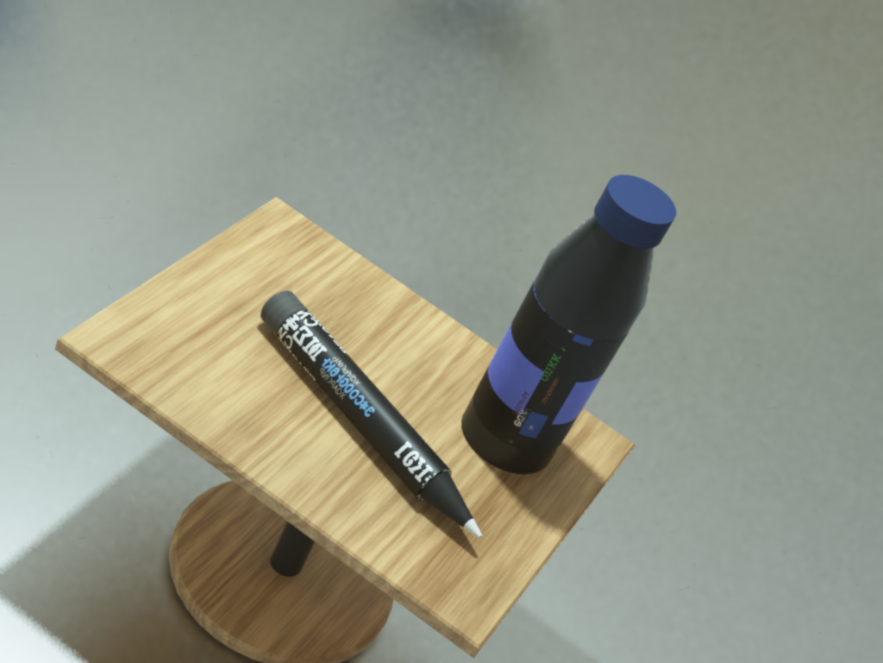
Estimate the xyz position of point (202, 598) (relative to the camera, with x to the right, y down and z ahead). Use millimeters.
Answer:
(-113, 126, 712)

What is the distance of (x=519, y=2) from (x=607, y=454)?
0.69m

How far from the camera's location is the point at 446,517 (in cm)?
63.4

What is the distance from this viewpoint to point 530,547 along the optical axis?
25.16 inches

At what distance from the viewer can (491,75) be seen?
1.19 m

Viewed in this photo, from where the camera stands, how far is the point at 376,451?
64.2 cm

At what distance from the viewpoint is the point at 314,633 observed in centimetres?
72.1

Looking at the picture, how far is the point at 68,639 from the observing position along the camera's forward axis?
0.68m

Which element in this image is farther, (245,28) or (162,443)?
(245,28)

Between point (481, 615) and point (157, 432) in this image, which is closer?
point (481, 615)

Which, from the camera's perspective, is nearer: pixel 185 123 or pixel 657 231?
pixel 657 231

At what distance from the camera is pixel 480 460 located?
2.189ft

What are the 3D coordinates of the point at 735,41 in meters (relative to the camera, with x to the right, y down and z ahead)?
(0.275, -0.270, 1.409)

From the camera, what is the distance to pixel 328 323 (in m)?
0.70

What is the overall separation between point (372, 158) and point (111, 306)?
0.42 meters

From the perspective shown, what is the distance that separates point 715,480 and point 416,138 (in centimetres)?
33.7

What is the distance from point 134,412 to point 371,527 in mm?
226
